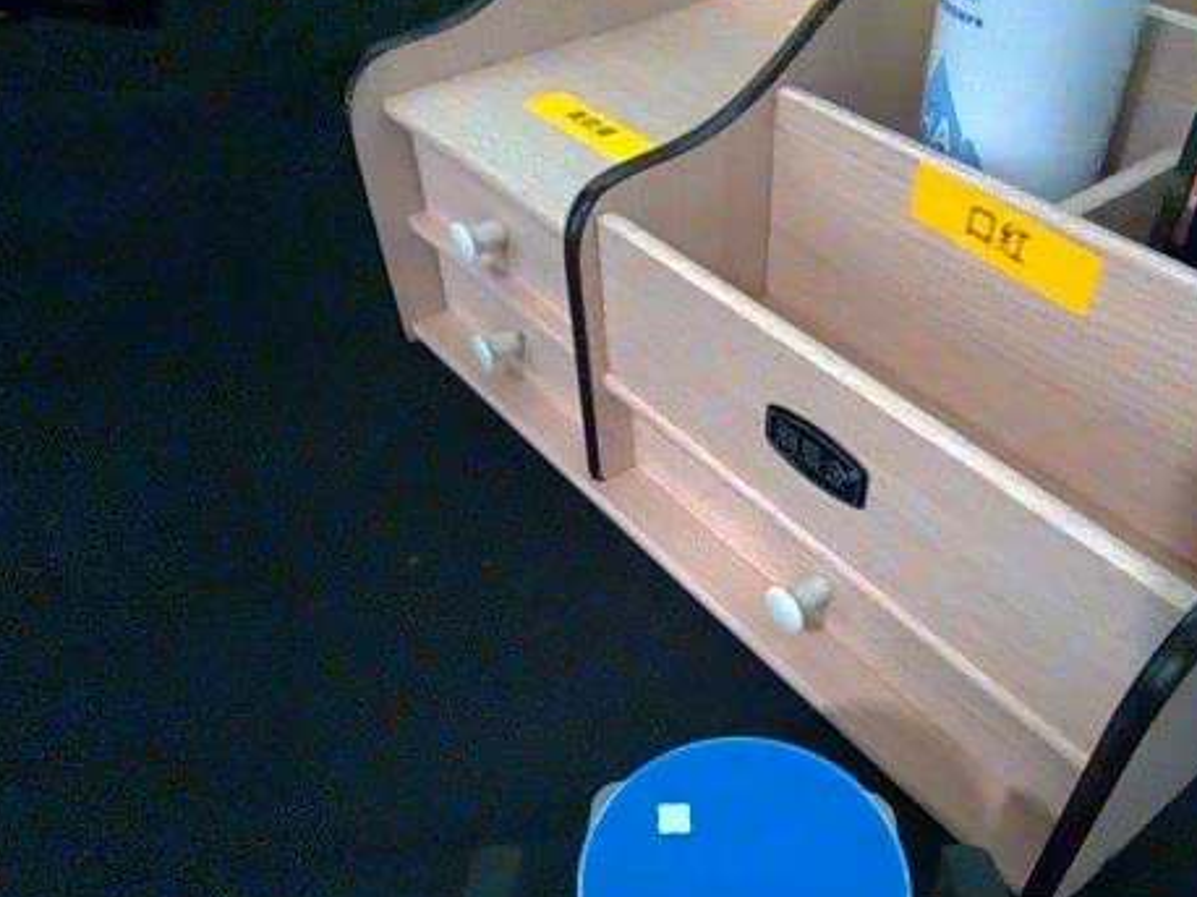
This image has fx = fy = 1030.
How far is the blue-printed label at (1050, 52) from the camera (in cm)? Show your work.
True size ≈ 4.3 cm
Edge pixels: (935, 34), (1131, 66)
Size in the image = √((1131 - 935)² + (66 - 34)²) = 199 px
Depth = focal length × true size / size in the image = 1030 × 4.3 / 199 = 22.3 cm
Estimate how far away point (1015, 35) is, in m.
0.213
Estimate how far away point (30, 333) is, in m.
0.370
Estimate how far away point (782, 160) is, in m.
0.266
